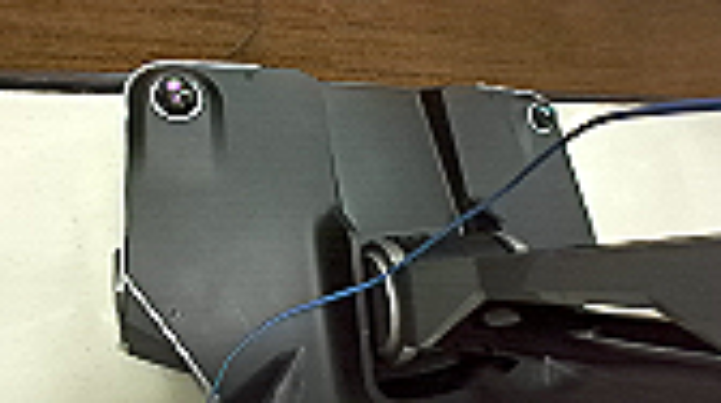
depth to the surface at <229, 310> ... 387mm.
distance camera to the surface at <268, 100> ... 468mm.
the surface at <148, 126> camera range ... 412mm.
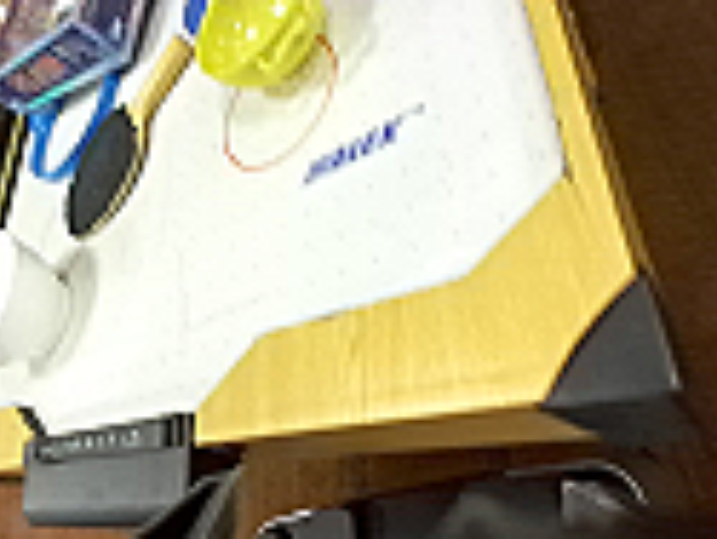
depth to the surface at <656, 169> ... 969mm.
distance camera to the long white tabletop at <324, 215> ... 349mm.
the surface at <238, 398> camera range ... 324mm.
